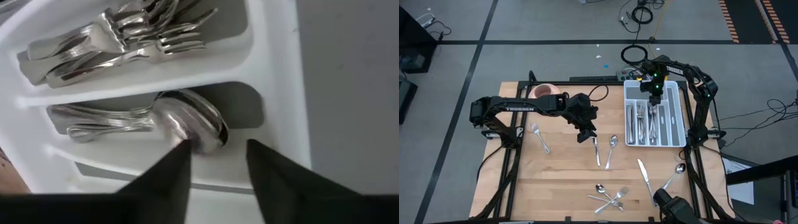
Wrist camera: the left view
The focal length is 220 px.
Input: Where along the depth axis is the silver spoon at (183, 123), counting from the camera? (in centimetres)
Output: 12.1 centimetres
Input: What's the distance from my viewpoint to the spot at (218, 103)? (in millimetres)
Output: 139 millimetres
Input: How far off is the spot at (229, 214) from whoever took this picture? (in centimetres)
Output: 16.3 centimetres
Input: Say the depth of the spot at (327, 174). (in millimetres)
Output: 132 millimetres
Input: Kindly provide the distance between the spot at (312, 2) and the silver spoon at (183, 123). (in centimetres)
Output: 8.7 centimetres
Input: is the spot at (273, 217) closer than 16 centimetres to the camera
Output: Yep
